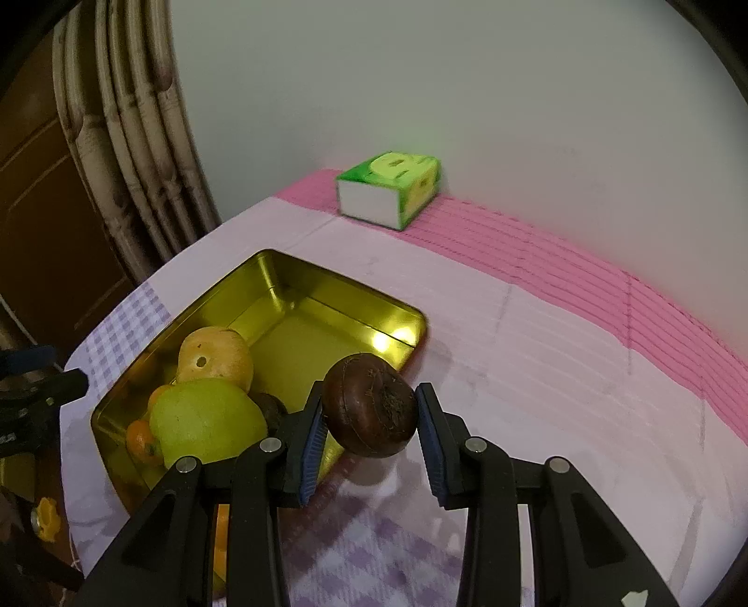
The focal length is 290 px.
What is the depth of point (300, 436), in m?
0.079
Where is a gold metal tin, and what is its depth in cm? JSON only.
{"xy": [299, 279], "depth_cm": 25.8}
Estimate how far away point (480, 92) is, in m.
0.264
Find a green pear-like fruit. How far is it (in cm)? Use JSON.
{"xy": [203, 423], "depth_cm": 11.5}
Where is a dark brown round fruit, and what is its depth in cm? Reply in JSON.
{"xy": [372, 409], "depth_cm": 9.4}
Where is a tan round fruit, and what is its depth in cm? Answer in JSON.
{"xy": [212, 357], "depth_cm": 17.8}
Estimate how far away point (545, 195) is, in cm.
30.9
